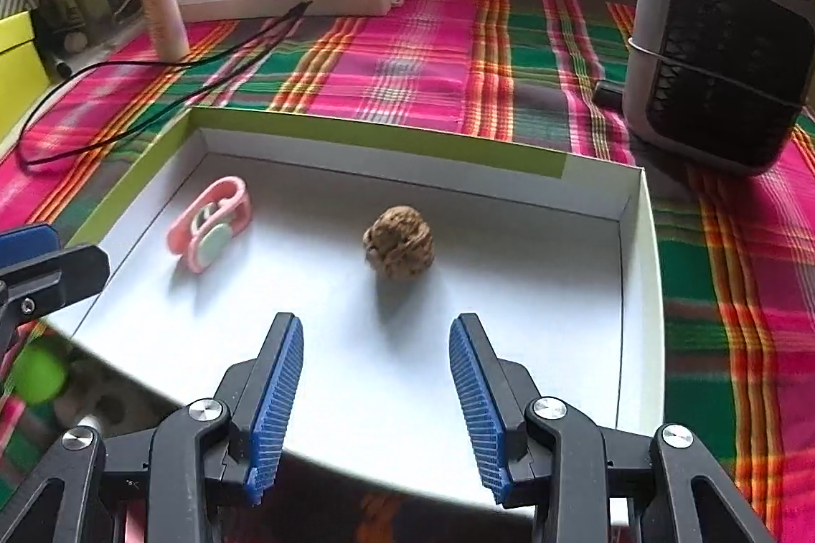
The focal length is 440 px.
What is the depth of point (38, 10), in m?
0.428
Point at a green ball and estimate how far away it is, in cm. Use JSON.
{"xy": [42, 376], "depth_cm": 13.2}
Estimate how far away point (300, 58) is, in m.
0.331
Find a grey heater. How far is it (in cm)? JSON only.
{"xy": [724, 53], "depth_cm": 16.4}
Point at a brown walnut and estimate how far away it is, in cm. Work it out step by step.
Position in the image: (399, 241)
Edges: (390, 207), (406, 280)
Size in the image = √((406 - 390)² + (280 - 207)²) = 75 px
Actual size ≈ 2.9 cm
Distance from the camera = focal length · actual size / size in the image = 440 · 2.9 / 75 = 17.0 cm
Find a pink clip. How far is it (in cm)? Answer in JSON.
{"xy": [209, 234], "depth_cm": 19.3}
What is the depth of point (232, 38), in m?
0.391
